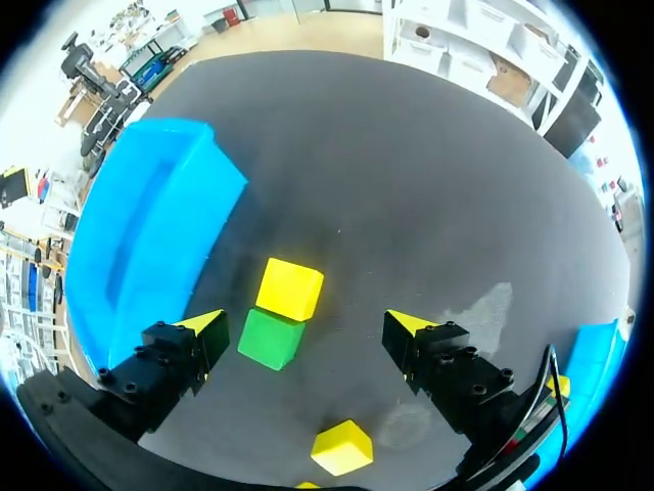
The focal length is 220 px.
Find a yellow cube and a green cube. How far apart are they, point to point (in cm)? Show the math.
Yellow cube: pixel (289, 291), depth ≈ 11.5 cm
Green cube: pixel (271, 337), depth ≈ 10.9 cm
Gap across the image ≈ 2.8 cm
Depth gap = 11.5 − 10.9 = 0.6 cm
Straight-line distance = √(gap across the image² + depth gap²) = √(2.8² + 0.6²) = 2.9 cm
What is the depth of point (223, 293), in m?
0.152
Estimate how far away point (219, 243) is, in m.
0.164
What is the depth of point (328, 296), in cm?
13.7
